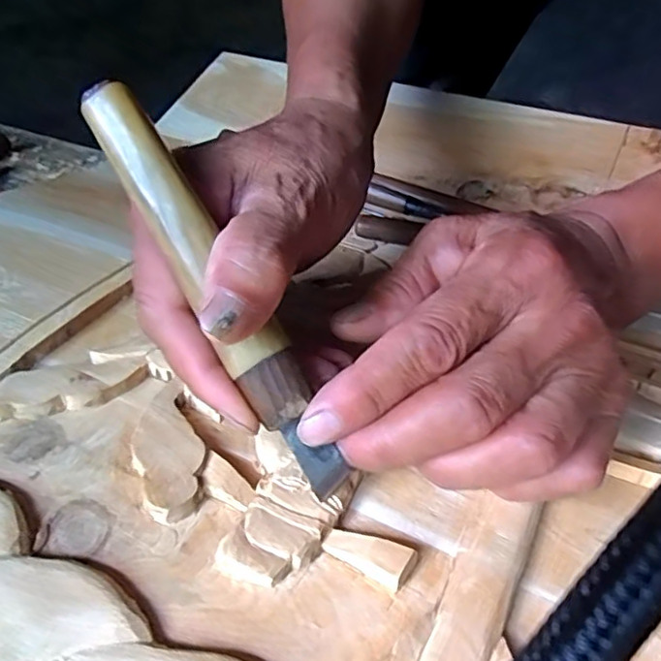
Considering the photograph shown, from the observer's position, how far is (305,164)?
21.1 cm

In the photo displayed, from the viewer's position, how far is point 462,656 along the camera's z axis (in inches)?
6.53

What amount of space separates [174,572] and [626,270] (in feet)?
0.725

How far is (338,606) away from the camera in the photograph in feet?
0.603

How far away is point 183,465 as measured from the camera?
21.3cm

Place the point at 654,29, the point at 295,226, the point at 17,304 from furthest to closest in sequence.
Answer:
the point at 654,29 → the point at 17,304 → the point at 295,226

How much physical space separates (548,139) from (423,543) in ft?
1.154

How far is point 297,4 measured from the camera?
338mm

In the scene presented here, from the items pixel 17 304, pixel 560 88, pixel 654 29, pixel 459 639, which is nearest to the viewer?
pixel 459 639

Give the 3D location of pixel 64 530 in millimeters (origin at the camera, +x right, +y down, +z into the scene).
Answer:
(-90, 68, 203)

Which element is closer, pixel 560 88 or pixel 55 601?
pixel 55 601

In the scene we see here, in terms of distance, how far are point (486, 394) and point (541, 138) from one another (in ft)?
1.091

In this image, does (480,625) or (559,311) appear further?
(559,311)

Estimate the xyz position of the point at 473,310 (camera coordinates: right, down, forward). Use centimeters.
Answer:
(4.6, -0.6, 19.3)

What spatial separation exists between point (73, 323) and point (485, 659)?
0.218 m

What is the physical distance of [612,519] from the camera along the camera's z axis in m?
0.211

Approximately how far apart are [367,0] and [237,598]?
299 millimetres

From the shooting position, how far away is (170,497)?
0.667 ft

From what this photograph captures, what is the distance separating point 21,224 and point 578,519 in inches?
12.96

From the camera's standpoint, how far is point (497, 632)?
173mm

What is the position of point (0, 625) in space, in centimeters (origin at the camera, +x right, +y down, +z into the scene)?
(-9.6, 8.6, 17.4)

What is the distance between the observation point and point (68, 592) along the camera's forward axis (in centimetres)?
18.0

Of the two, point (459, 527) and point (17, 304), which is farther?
point (17, 304)
